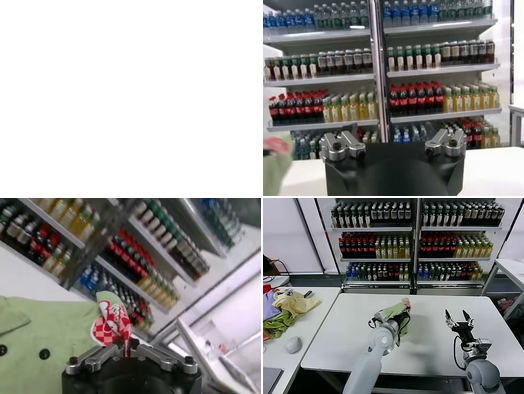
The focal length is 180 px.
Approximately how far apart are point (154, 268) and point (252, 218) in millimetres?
880

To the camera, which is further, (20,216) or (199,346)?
(199,346)

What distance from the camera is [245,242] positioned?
157.2 cm

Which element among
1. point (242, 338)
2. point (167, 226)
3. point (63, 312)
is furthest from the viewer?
point (242, 338)

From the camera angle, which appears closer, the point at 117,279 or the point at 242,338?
the point at 117,279

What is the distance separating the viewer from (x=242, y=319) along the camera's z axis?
2.848 meters

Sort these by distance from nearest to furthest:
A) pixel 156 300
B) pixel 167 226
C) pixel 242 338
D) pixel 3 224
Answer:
pixel 3 224, pixel 167 226, pixel 156 300, pixel 242 338

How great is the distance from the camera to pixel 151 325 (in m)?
1.721

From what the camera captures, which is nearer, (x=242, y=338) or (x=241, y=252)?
(x=241, y=252)

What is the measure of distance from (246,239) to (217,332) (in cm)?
167.8

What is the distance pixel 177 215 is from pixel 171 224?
306 mm

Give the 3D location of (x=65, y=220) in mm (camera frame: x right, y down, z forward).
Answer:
(-425, -491, 1116)

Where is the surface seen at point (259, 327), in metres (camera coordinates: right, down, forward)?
(2.067, 0.510, 2.988)

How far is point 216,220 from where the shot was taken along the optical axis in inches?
56.11

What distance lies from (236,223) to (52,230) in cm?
145.2

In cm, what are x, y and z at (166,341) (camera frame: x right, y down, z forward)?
(55.3, 70.8, 280.9)

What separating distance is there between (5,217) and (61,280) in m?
0.507

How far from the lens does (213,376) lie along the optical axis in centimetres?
113.1

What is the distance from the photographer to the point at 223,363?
163.4 cm

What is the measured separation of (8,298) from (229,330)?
3225 mm

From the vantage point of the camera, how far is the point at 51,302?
391 millimetres

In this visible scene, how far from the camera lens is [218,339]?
9.515 feet

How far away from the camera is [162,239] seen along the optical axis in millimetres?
1374
